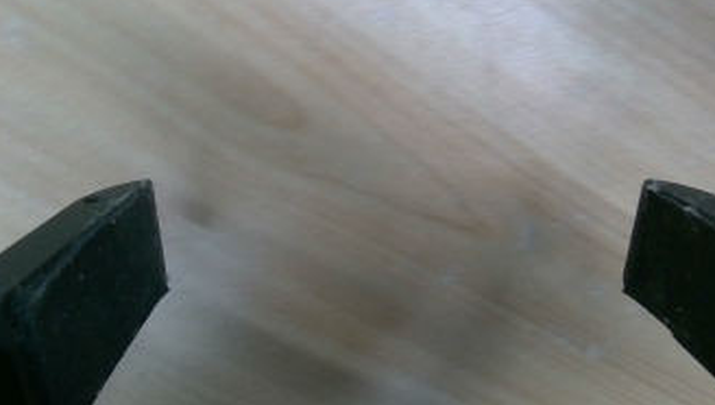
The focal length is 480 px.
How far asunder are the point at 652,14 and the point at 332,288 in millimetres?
98

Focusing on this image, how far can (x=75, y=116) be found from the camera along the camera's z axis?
104 millimetres

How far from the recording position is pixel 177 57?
0.332 feet

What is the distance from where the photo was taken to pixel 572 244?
4.57 inches

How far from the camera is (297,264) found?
0.379 feet

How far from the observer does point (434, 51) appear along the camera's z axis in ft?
0.337

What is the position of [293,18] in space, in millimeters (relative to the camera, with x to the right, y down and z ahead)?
(-14, -40, 100)

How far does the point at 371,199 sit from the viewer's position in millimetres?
111

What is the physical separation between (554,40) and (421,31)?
0.030 meters

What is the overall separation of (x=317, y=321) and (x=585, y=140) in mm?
78

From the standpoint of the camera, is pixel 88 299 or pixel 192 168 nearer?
pixel 88 299

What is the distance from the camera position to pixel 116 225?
7.4 centimetres

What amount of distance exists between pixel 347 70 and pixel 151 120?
1.77 inches

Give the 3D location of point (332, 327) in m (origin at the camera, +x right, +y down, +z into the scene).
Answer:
(-0.006, 0.031, 0.121)

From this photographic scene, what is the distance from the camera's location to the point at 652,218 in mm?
80

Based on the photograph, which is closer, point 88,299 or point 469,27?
point 88,299

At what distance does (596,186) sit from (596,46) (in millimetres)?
33

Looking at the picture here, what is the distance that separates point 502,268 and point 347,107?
55 mm

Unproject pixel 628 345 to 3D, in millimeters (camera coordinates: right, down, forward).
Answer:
(71, 38, 124)

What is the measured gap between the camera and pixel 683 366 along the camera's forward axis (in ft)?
0.417
